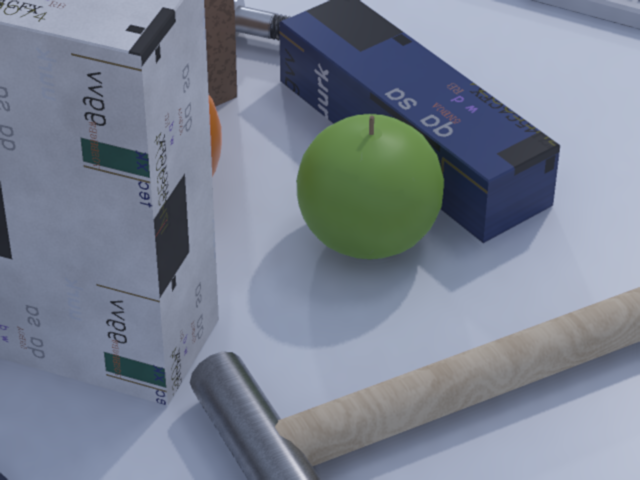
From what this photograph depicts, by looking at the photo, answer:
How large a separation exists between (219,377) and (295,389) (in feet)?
0.151

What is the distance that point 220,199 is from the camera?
940 mm

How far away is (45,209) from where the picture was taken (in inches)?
30.40

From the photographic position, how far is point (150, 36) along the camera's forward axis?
70.4 cm

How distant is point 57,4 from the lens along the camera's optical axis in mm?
721

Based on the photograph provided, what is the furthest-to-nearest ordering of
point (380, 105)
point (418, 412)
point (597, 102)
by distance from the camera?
1. point (597, 102)
2. point (380, 105)
3. point (418, 412)

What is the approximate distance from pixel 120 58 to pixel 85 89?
2.6 cm

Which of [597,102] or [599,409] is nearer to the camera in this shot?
[599,409]

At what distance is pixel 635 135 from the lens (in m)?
0.982

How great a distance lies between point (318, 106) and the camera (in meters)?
0.992

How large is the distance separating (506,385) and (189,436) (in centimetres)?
14.7

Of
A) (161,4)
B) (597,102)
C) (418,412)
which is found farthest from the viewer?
(597,102)

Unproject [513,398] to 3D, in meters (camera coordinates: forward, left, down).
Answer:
(0.834, -0.090, 0.074)

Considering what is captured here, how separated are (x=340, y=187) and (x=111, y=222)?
0.141 metres

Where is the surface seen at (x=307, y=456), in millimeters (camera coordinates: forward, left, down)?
(785, 5, 95)

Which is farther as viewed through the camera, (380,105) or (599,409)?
(380,105)

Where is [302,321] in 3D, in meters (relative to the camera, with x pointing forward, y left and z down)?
(0.872, 0.009, 0.040)

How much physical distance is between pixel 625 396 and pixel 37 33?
325mm

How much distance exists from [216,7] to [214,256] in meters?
0.176

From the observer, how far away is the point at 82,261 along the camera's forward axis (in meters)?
0.785

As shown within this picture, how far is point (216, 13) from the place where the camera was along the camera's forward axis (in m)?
0.960

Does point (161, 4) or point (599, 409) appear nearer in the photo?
point (161, 4)

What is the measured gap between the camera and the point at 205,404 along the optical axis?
0.810 metres
